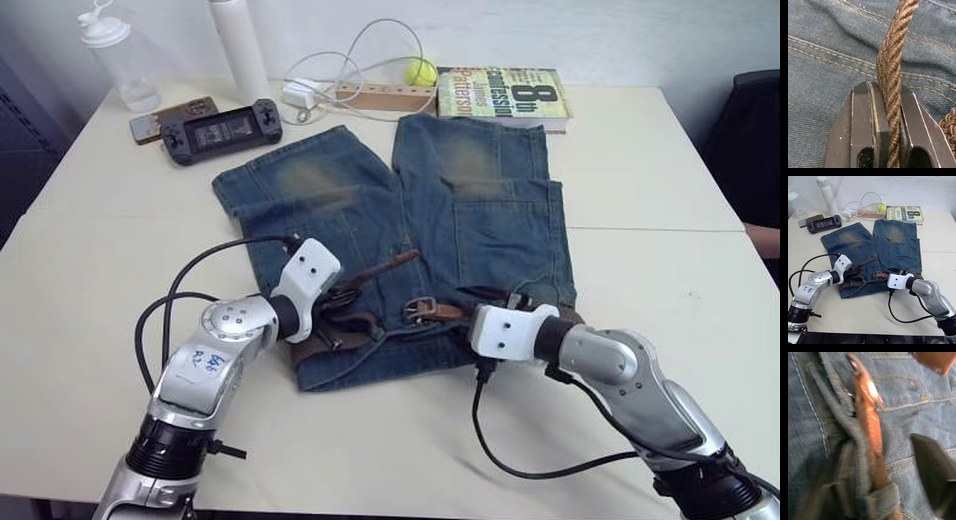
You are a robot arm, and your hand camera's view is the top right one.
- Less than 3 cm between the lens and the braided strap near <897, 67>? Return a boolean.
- false
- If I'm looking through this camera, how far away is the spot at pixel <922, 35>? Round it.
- 0.13 m
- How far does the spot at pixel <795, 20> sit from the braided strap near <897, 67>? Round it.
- 0.10 m
